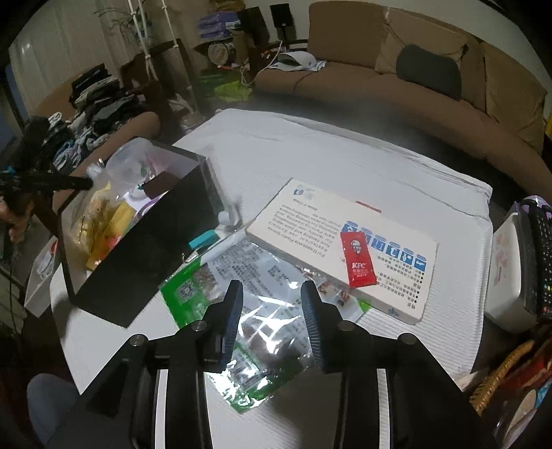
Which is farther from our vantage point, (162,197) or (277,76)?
(277,76)

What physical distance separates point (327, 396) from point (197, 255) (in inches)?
10.40

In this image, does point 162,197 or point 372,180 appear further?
point 372,180

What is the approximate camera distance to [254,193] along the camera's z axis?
0.37 meters

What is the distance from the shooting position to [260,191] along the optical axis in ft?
1.23

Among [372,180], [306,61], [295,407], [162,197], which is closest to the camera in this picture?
[295,407]

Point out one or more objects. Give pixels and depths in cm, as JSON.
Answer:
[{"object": "red sachet", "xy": [357, 258], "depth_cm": 23.9}, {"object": "brown sofa", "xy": [397, 82], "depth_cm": 71.6}, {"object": "green-and-silver foil pouch", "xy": [248, 311], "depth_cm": 24.9}, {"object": "white carton", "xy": [304, 227], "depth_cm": 27.6}, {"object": "box", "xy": [138, 263], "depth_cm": 24.2}]

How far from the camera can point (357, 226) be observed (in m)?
0.27

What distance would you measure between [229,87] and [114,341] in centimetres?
145.7

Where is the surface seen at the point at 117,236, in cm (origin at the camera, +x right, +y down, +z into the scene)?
(-26.4, 1.1, 29.9)

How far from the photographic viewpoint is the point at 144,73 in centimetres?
82.8

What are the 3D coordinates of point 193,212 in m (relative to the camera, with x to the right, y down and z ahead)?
(-0.112, -0.024, 0.291)

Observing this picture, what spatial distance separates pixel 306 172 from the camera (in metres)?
0.39

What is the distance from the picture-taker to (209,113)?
1332 millimetres

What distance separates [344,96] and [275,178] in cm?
67.3

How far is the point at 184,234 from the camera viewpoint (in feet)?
0.97

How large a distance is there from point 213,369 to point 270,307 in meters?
0.19

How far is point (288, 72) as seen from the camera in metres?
0.87
